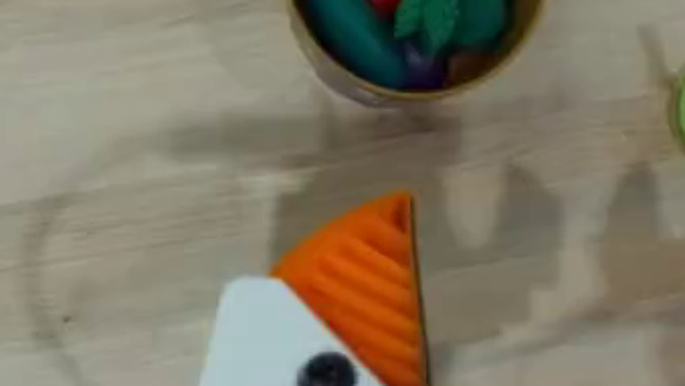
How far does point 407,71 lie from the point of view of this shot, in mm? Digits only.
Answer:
398
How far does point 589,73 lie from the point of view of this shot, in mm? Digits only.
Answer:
471
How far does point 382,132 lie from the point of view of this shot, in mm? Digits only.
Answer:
464
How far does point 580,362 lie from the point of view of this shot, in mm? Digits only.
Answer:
465
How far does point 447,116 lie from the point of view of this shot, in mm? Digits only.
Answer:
466
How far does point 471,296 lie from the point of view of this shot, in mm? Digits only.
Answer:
463
